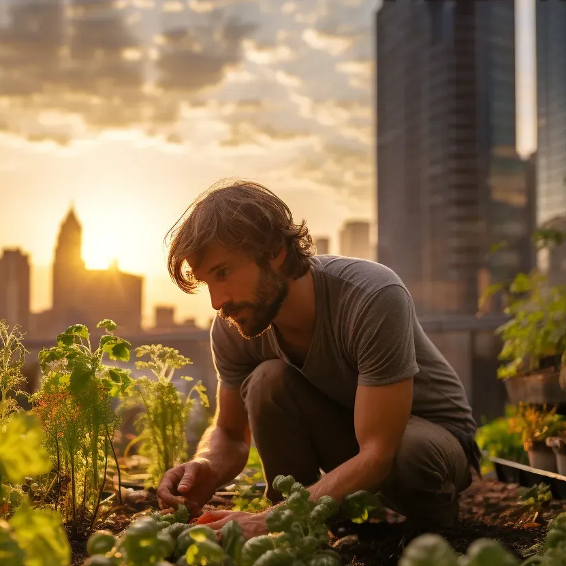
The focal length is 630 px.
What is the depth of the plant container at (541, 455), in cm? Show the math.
Opposite edges: (543, 441), (543, 470)
Real size ≈ 14.9 cm
Size in the image = 470 - 441 = 29 px
Depth = focal length × real size / size in the image = 630 × 14.9 / 29 = 323.7 cm
